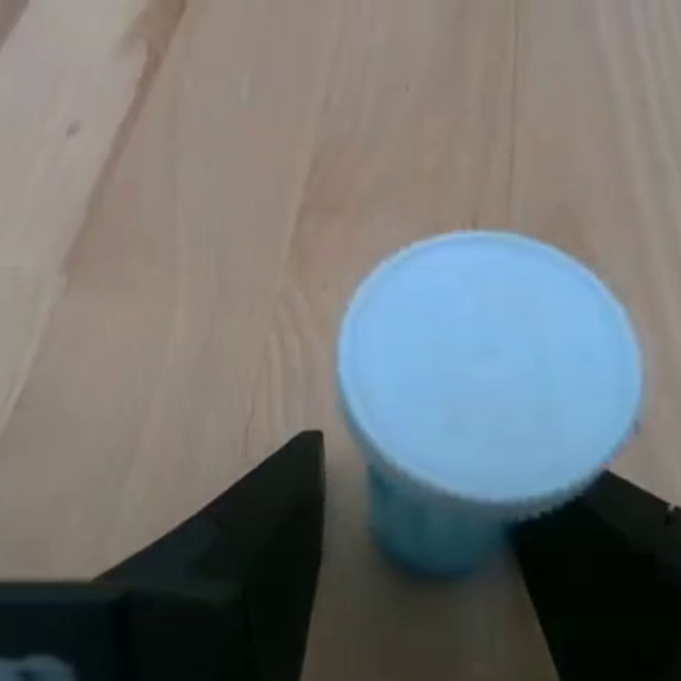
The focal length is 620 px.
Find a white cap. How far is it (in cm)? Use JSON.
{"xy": [492, 366], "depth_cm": 5.3}
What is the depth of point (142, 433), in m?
0.117
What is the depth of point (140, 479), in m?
0.113
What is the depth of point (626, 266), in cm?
12.9
